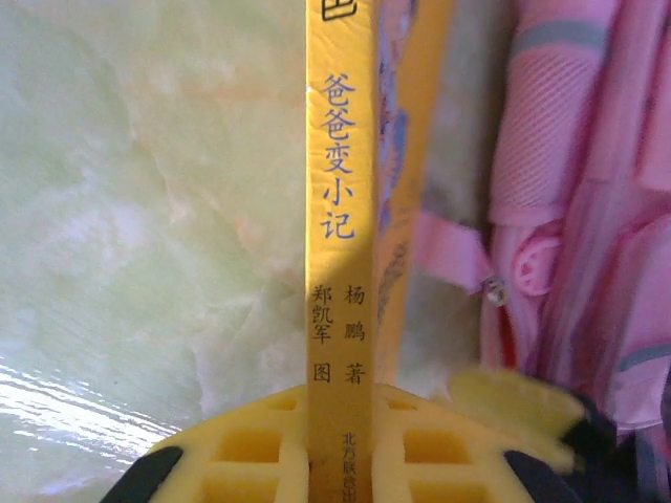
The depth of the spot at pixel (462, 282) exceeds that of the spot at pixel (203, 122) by 7.3 cm.
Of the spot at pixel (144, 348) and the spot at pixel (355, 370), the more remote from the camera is the spot at pixel (144, 348).
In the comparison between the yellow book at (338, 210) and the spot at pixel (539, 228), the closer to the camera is the yellow book at (338, 210).
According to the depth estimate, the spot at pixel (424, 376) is 25.0 cm from the camera.
